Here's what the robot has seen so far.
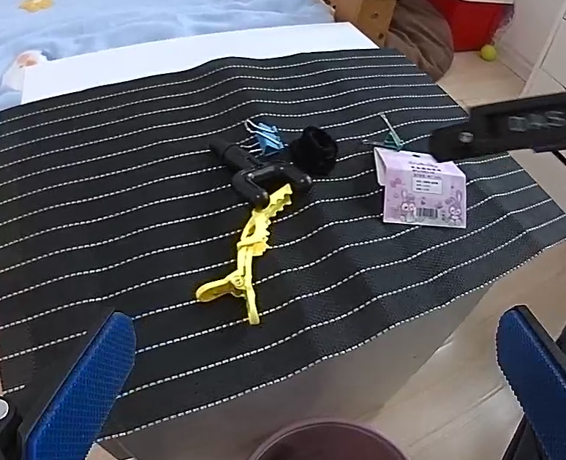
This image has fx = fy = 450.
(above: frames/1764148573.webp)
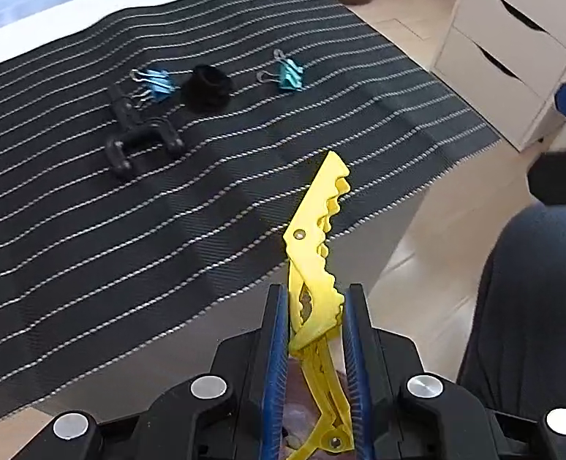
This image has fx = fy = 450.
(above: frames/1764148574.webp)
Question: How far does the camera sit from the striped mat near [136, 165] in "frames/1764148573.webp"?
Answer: 315 millimeters

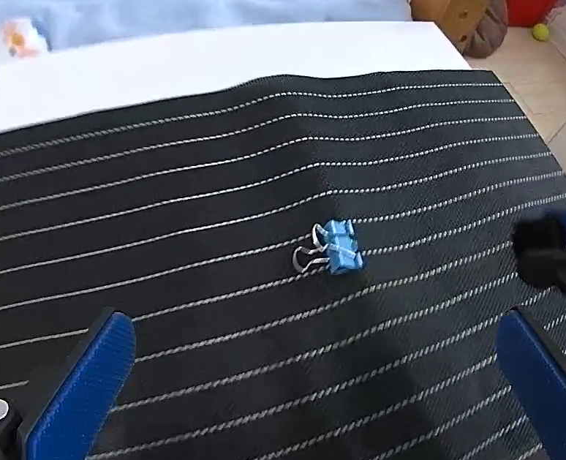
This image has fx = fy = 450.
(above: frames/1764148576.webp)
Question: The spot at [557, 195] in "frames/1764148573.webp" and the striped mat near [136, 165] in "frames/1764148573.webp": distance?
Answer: 1065 millimeters

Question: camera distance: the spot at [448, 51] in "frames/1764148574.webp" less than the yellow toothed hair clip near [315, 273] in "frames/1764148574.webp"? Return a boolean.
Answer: false

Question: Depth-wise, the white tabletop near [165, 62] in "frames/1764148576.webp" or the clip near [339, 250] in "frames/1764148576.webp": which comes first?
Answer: the clip

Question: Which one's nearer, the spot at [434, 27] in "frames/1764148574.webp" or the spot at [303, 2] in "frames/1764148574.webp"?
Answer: the spot at [303, 2] in "frames/1764148574.webp"

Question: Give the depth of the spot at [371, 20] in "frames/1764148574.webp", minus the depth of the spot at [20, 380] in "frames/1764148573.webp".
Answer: 1075 millimeters

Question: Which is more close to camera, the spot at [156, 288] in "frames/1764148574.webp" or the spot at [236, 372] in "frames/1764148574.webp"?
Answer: the spot at [236, 372] in "frames/1764148574.webp"

